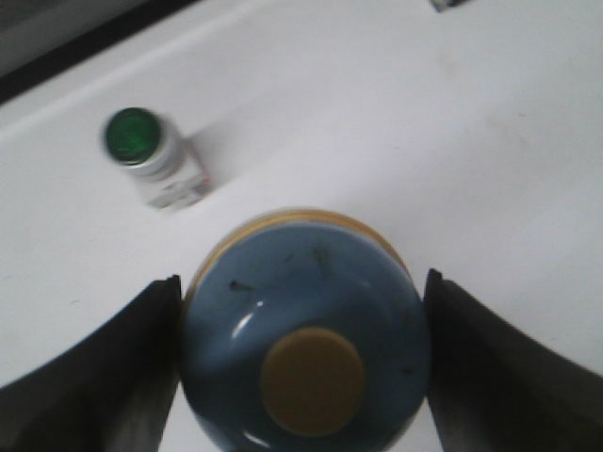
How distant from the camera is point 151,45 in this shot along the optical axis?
287 millimetres

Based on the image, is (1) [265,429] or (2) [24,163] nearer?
(1) [265,429]

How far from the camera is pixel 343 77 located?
11.30 inches

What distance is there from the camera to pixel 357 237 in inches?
3.98

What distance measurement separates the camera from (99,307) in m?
0.250

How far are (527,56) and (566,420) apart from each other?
28.2 centimetres

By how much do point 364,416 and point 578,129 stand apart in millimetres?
264

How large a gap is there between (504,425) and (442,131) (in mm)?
223

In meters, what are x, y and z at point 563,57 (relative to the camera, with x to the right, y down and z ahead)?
(0.166, -0.093, 0.296)

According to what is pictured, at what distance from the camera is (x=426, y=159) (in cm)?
27.6

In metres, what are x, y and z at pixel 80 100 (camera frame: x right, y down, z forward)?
(-0.132, -0.062, 0.276)

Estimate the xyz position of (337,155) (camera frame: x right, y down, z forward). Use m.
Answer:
(0.021, -0.029, 0.275)

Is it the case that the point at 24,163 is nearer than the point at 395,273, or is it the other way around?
the point at 395,273

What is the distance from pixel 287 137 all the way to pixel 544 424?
0.737 feet

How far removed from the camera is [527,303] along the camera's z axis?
0.848 feet

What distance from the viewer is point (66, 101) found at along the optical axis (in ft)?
0.905

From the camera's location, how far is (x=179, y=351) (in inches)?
3.92

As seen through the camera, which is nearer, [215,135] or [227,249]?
[227,249]

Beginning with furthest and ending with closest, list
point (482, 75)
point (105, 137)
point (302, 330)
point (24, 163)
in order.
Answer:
1. point (482, 75)
2. point (24, 163)
3. point (105, 137)
4. point (302, 330)

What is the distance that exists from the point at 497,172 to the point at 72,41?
0.263m

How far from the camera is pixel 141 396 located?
9.1cm

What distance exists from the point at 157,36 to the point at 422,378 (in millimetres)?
263

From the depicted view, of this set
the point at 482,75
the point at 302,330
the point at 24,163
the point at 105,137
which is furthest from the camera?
the point at 482,75
